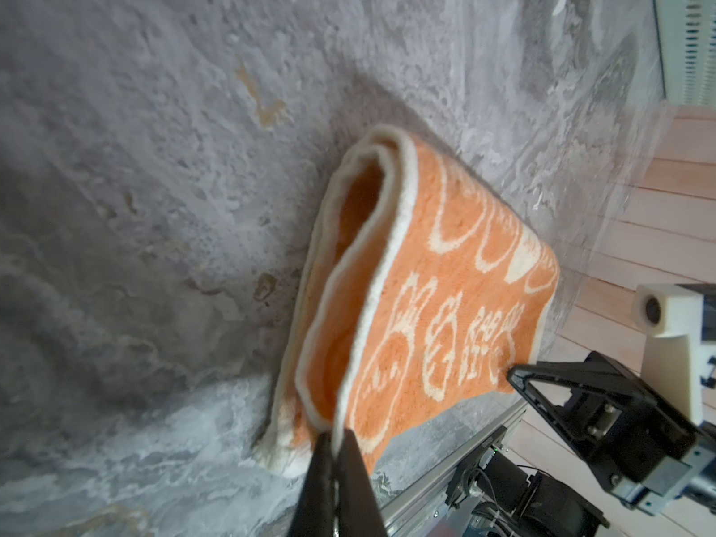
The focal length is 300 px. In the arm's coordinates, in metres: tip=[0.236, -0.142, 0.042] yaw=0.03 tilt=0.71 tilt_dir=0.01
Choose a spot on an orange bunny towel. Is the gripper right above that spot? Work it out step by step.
Orange bunny towel: pixel (450, 288)
Where the gripper would land: (286, 396)
Error right in the image ≈ 0.084 m
Error up in the image ≈ 0.018 m
Image right, in the arm's axes = (cos(yaw), sin(yaw)) = (cos(0.03), sin(0.03)) = (1.000, 0.030)
Image up, in the arm's axes = (-sin(yaw), cos(yaw)) = (-0.030, 1.000)
Move = error right · image right + error up · image up = 0.084 · (1.000, 0.030) + 0.018 · (-0.030, 1.000) = (0.083, 0.021) m
New position = tip + move = (0.236, -0.142) + (0.083, 0.021) = (0.319, -0.121) m
Length of the move = √(0.083² + 0.021²) = 0.086 m
Lined up (within 0.02 m)? 0.086 ≥ 0.02, so no
